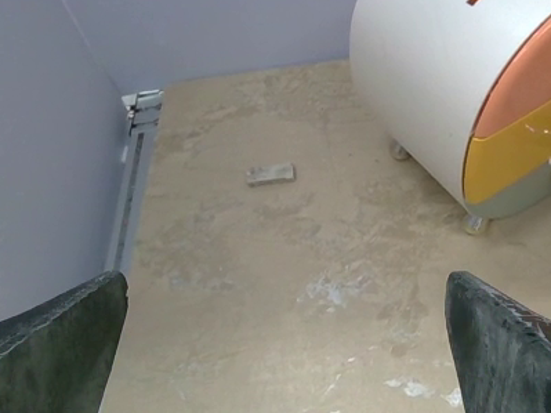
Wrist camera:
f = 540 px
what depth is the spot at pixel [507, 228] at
20.8 inches from the camera.
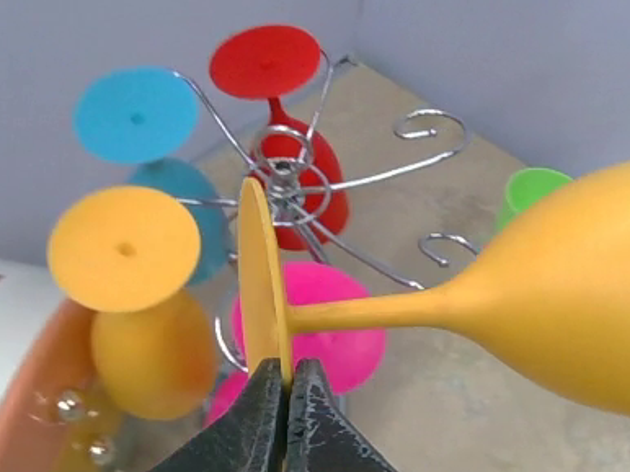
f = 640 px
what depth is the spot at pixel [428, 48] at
36.7 inches from the camera.
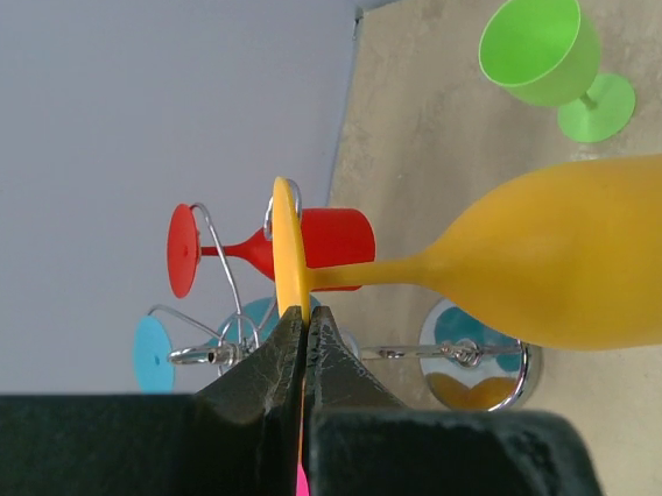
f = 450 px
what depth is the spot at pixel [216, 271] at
26.4 inches from the camera.
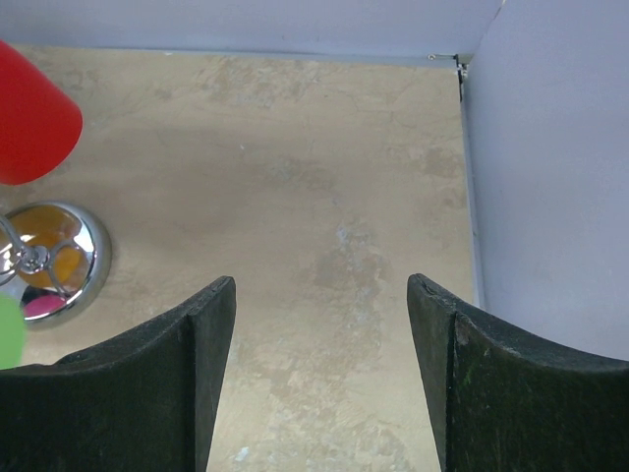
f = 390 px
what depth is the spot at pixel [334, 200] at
18.8 inches from the camera.
